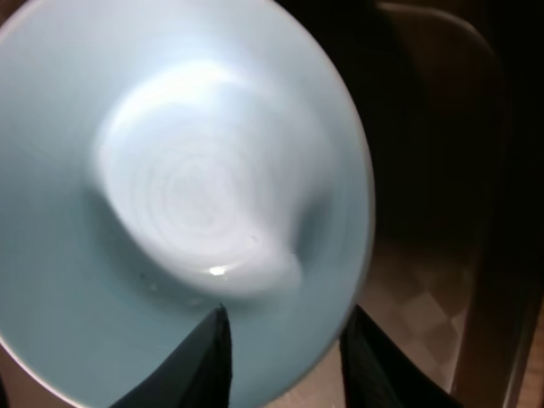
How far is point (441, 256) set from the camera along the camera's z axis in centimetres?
12.3

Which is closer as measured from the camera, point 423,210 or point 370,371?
point 370,371

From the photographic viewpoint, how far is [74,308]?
0.378ft

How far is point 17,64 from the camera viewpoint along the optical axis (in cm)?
9.8

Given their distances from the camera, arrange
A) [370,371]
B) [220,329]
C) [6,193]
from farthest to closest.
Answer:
[6,193] > [220,329] > [370,371]

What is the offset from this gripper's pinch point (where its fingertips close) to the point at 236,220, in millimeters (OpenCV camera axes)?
(-13, -29, 29)

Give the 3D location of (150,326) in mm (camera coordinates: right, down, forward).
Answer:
(-40, 41, 123)

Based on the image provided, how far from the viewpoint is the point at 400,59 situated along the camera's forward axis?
12.1cm

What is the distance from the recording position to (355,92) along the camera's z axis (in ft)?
0.411

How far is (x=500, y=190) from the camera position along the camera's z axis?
0.117m

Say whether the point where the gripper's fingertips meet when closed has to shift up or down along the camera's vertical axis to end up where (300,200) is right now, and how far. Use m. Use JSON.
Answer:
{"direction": "up", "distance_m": 0.036}

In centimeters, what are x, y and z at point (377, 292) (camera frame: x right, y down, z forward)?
(3.8, 3.2, 13.0)

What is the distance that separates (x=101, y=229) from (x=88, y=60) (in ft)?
0.180

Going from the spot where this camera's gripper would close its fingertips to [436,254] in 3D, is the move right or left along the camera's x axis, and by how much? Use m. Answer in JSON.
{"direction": "right", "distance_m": 0.054}

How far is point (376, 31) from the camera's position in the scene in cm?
12.2

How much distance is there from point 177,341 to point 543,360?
0.396 feet

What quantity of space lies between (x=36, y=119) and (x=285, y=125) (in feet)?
0.240

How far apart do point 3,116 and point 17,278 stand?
46 millimetres

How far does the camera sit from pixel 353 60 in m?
0.125

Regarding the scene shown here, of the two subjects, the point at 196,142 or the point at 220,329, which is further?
the point at 196,142

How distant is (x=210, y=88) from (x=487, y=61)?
0.291ft

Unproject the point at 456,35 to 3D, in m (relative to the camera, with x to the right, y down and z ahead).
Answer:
(0.060, -0.054, 0.117)

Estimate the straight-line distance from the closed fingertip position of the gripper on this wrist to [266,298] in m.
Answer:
0.026

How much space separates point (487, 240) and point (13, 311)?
146 millimetres

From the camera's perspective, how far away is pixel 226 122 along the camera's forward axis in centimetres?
11.8

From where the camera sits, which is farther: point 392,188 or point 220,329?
point 392,188

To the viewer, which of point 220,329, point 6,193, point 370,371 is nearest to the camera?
point 370,371
